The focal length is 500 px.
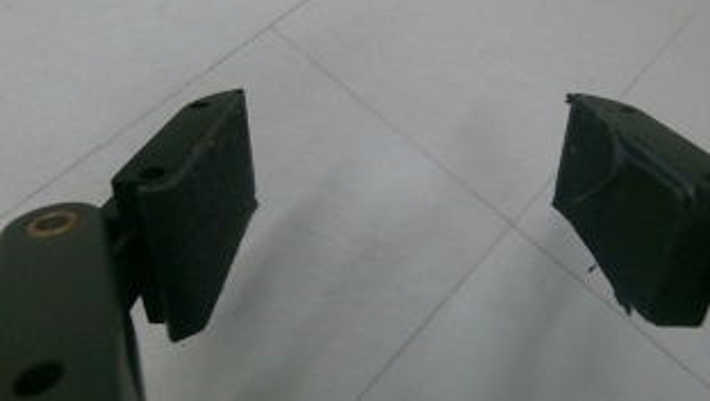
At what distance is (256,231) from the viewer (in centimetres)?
12.4

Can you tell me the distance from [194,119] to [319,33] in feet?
0.23

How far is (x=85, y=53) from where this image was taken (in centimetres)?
14.6

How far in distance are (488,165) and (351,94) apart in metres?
0.04

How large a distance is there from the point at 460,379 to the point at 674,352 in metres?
0.05

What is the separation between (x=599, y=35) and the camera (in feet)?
0.48

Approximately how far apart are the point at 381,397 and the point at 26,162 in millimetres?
109

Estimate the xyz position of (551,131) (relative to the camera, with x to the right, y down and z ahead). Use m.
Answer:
(0.055, -0.019, 0.134)

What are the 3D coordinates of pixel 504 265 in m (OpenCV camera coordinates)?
(0.036, 0.016, 0.120)

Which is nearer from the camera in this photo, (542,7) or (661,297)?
(661,297)

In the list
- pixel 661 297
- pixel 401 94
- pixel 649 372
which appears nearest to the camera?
pixel 661 297

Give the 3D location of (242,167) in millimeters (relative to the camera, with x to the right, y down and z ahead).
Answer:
(-23, -7, 102)

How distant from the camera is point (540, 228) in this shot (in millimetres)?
124

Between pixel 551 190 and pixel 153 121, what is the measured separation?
0.358 ft

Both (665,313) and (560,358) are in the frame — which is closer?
(665,313)

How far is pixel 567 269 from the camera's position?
0.12 metres

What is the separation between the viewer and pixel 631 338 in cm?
11.3

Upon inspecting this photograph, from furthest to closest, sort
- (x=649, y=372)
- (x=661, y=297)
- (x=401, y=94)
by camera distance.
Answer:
(x=401, y=94), (x=649, y=372), (x=661, y=297)

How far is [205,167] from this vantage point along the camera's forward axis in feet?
0.27

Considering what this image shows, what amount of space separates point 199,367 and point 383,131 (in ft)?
0.24

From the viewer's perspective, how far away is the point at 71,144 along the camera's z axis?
0.13 m

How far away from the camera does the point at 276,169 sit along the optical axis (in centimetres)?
13.1
